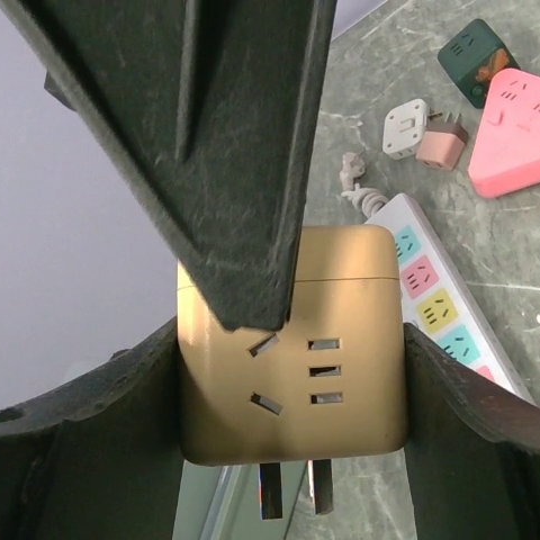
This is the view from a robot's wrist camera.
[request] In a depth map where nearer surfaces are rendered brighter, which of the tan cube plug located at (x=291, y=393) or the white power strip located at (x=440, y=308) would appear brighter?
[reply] the tan cube plug
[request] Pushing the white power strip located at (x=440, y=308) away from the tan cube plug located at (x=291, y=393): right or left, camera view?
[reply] right
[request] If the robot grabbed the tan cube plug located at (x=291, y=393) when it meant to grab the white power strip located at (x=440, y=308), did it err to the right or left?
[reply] left
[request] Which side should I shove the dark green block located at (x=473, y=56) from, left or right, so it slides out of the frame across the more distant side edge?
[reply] right
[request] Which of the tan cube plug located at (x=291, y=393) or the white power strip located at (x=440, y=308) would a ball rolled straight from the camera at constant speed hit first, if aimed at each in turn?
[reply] the tan cube plug
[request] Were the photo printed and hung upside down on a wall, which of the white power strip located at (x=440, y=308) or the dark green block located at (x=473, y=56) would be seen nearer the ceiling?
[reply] the white power strip
